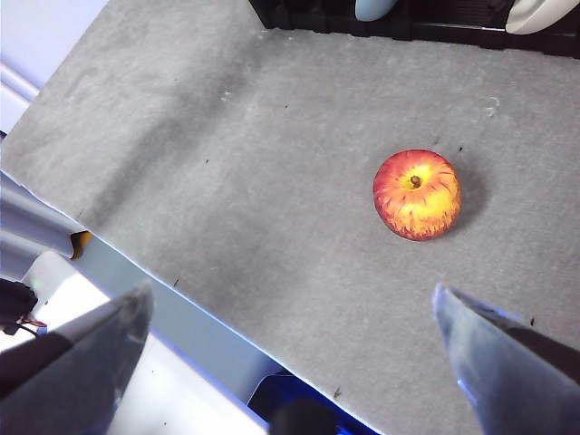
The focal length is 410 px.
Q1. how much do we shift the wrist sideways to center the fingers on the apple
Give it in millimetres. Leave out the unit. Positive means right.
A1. 95

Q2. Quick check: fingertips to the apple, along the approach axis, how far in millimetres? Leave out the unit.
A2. 187

